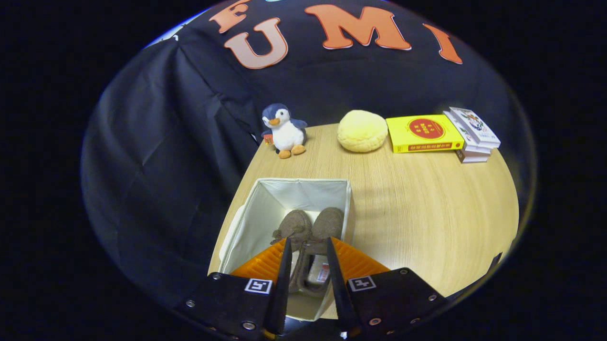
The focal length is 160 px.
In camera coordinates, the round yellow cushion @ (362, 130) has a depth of 0.431 metres.
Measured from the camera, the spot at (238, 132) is 0.910 metres away.
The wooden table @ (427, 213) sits 0.290 metres from the camera.
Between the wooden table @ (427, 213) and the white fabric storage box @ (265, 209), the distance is 0.403 metres.
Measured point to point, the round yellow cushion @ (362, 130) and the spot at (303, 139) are 0.243 metres apart.
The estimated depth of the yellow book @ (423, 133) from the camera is 0.397 metres.
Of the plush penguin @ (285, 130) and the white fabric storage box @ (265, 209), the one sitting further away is the plush penguin.
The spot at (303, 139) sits 0.600 metres from the camera.
